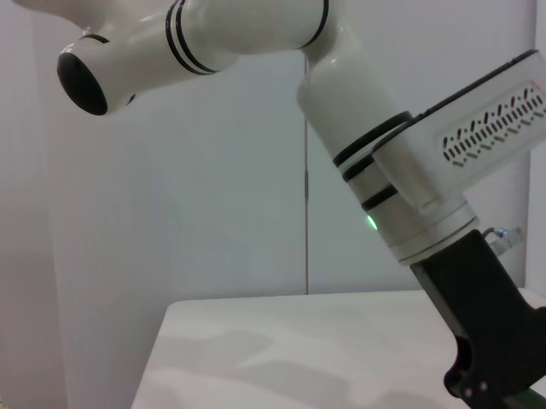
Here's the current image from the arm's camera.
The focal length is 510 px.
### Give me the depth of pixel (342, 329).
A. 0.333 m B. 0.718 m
B.

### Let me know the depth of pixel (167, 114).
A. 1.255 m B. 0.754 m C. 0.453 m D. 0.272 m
B.

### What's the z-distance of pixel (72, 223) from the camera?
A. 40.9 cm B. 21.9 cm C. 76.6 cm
C.

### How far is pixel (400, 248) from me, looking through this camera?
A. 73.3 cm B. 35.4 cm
B.

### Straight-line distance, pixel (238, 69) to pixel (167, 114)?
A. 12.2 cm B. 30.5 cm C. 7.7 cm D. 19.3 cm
A.

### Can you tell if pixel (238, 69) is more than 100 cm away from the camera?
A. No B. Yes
A.

